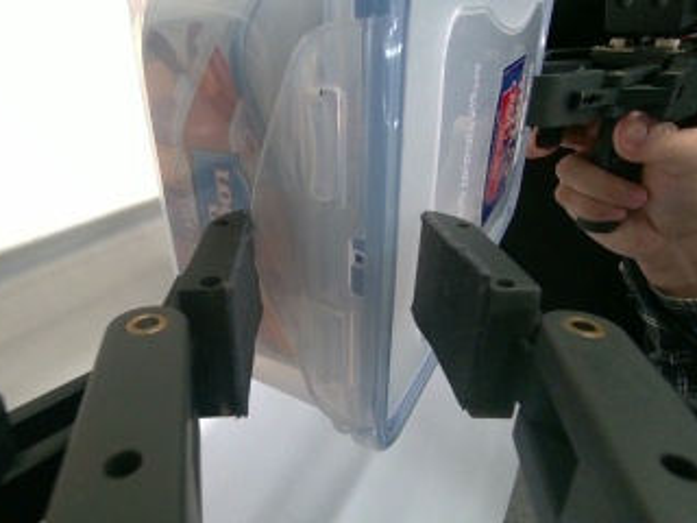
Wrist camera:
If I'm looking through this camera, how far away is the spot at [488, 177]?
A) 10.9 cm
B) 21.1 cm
B)
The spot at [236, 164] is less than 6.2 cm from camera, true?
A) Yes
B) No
B)
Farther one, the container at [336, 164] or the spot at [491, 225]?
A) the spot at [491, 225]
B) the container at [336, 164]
A)
